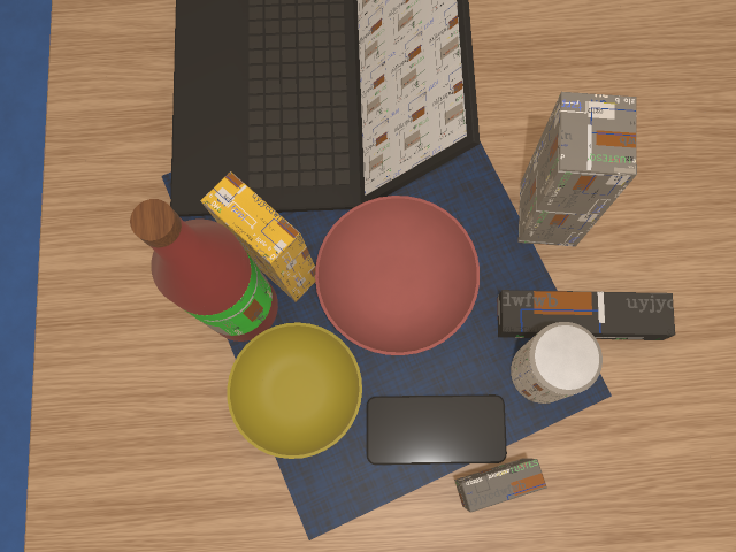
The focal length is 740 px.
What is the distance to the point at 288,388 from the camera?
776 millimetres

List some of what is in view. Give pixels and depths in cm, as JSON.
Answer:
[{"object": "box", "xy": [262, 235], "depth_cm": 64.8}, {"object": "phone", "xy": [436, 429], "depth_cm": 75.6}, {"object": "bowl", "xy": [294, 390], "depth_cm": 77.5}]

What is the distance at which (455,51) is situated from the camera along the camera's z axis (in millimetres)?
689

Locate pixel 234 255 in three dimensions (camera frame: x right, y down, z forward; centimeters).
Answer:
(-10.9, -1.6, 61.1)

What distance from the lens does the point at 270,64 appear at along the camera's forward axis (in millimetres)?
857

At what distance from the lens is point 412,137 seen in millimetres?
738

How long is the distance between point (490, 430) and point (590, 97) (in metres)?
0.34

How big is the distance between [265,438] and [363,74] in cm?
41.2

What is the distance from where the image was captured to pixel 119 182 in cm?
84.4

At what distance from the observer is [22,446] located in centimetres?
144.6

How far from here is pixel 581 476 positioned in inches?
29.43

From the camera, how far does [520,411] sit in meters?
0.77

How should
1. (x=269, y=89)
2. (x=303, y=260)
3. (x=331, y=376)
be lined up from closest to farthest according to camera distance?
(x=303, y=260), (x=331, y=376), (x=269, y=89)

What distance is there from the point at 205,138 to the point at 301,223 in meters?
0.15

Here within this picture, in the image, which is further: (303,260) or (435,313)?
(435,313)

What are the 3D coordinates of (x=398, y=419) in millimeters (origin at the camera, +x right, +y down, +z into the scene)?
(32, 147, 760)

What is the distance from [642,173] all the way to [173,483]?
1.996 feet
